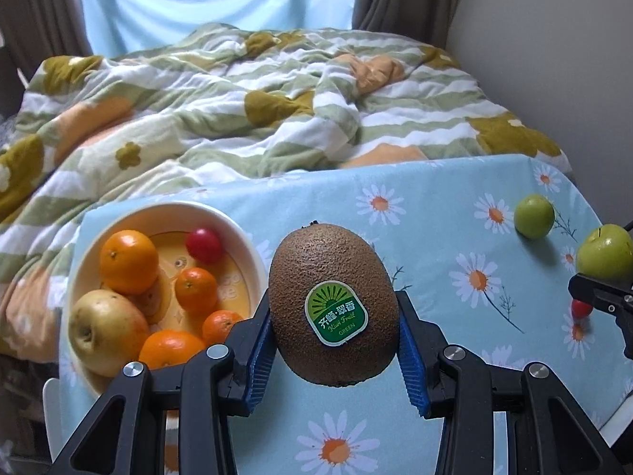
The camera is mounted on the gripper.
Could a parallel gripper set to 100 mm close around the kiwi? yep
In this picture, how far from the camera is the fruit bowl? about 243 mm
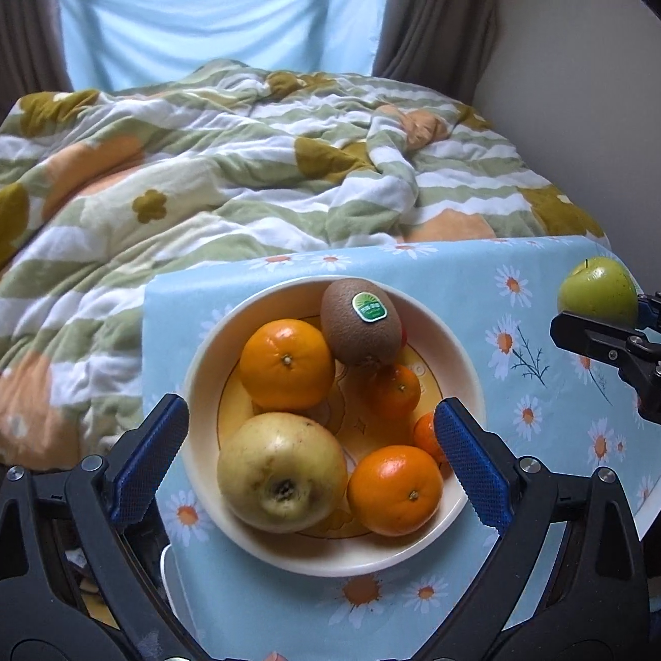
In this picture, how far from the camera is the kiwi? about 176 mm
